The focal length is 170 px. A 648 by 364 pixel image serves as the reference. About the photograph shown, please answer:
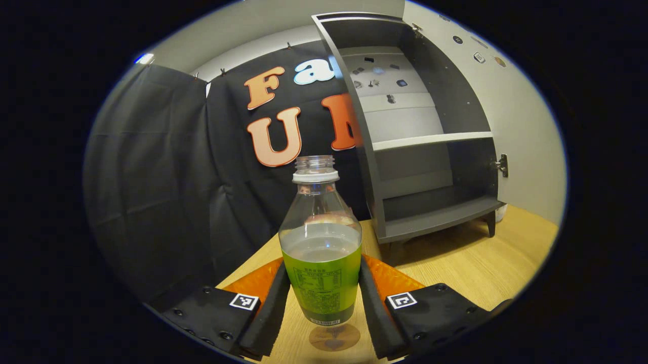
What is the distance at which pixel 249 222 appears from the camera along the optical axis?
2.776ft

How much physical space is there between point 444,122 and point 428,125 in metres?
0.07

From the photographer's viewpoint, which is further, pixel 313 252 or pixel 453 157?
pixel 453 157

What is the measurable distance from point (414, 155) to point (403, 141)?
290 mm

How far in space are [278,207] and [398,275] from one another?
2.662ft

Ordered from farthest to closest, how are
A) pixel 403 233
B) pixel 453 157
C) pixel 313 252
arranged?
pixel 453 157 > pixel 403 233 > pixel 313 252

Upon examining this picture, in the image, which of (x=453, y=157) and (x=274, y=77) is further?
(x=274, y=77)

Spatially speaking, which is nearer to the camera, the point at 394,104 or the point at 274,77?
the point at 394,104

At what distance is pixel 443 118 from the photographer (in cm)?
44.3

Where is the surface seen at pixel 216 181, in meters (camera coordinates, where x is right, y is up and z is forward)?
(-0.604, 0.008, 0.775)

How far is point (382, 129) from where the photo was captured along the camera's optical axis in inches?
21.49

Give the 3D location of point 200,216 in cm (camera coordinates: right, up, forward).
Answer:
(-61.5, -19.1, 62.3)

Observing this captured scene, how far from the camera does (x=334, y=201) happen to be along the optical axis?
107 millimetres

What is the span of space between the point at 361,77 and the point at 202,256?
1.18 m

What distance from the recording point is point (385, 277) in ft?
0.29

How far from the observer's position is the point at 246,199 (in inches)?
33.16

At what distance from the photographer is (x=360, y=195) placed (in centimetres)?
73.1

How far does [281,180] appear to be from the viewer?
2.649 feet

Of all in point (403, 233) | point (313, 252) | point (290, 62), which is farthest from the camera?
point (290, 62)

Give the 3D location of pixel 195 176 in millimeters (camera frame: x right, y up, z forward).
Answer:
(-662, 37, 642)

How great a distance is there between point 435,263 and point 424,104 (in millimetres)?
636

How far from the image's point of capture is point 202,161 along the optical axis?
70.2 cm

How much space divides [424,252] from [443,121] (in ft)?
1.74
